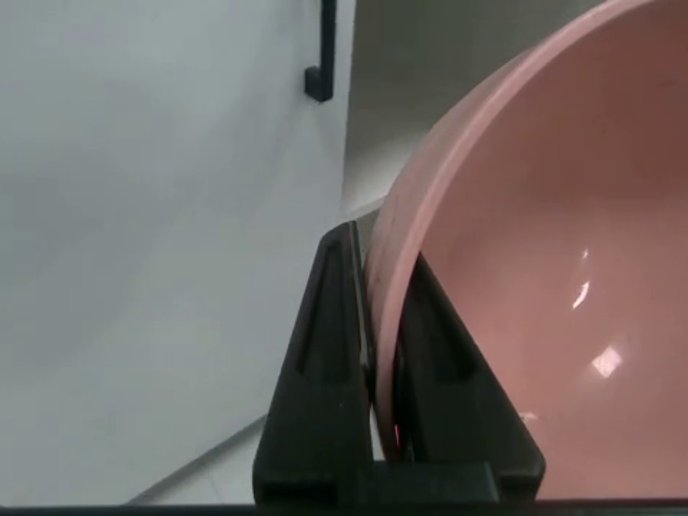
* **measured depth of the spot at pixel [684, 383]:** 14.9 cm
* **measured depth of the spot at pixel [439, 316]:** 8.7 cm
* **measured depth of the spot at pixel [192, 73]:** 27.7 cm
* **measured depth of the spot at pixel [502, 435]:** 6.8 cm
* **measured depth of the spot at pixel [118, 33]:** 23.8 cm
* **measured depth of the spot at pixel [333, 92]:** 33.4 cm
